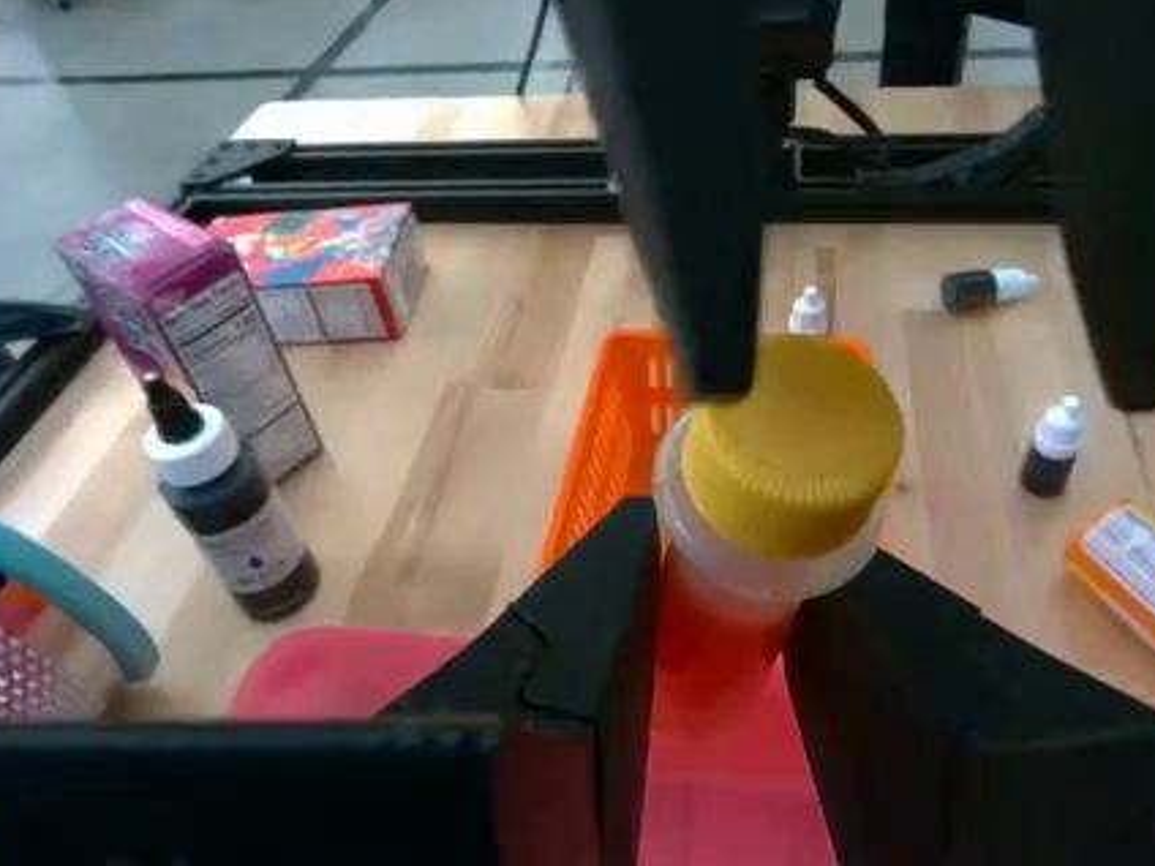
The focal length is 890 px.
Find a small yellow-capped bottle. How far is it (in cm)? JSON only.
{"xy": [777, 461], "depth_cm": 6.5}
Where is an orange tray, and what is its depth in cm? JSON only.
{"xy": [633, 407], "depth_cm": 39.1}
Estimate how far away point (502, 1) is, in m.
3.269
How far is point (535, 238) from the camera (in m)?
0.548
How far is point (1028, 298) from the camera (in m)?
0.467
